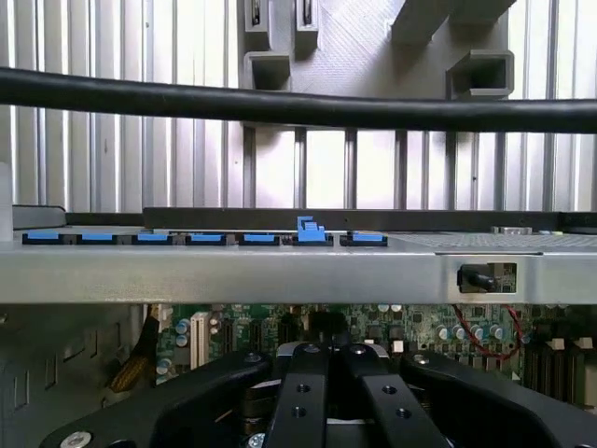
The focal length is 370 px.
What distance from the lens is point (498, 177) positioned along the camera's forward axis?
29.0 cm

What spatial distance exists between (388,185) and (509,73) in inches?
4.29

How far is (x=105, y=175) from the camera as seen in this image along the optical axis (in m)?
0.28

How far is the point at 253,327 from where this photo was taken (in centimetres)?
26.7

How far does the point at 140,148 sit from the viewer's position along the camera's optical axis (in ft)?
0.92

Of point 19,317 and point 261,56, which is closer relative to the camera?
point 19,317

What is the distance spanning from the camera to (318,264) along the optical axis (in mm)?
116

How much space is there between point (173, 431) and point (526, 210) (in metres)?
0.30

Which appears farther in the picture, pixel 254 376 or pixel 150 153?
pixel 150 153

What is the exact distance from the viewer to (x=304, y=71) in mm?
277

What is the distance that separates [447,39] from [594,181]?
16.4cm

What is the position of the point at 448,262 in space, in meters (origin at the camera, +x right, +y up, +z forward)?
(0.048, -0.011, 0.117)

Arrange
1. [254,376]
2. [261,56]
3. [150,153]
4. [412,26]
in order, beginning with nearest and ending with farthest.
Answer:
[254,376] < [261,56] < [412,26] < [150,153]

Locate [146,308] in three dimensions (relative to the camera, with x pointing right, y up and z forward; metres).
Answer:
(-0.100, -0.053, 0.243)

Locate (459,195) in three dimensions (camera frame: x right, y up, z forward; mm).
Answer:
(128, 26, 289)

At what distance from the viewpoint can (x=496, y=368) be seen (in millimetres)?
268

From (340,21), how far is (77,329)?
269 mm

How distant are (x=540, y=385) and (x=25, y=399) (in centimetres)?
32.1

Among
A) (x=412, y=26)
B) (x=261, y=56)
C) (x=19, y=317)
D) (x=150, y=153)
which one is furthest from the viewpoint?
(x=150, y=153)

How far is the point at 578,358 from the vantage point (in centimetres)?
27.3

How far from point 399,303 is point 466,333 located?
0.19 meters

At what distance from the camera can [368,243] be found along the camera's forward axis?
0.14 meters

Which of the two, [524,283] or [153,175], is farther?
[153,175]
